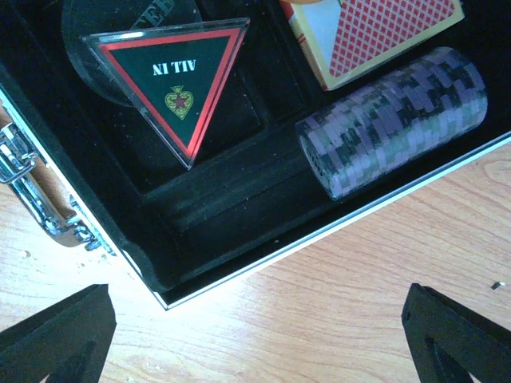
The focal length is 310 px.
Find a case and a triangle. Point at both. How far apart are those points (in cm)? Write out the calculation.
Case: at (203, 227), depth ≈ 17.0 cm
Triangle: at (171, 69), depth ≈ 13.7 cm
Difference in the image plane ≈ 7.3 cm
Depth difference = 17.0 - 13.7 = 3.3 cm
Total distance = sqrt(difference in the image plane^2 + depth difference^2) = sqrt(7.3^2 + 3.3^2) = 8.0 cm
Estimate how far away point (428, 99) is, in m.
0.122
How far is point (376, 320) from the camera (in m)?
0.203
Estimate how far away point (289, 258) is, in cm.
18.7
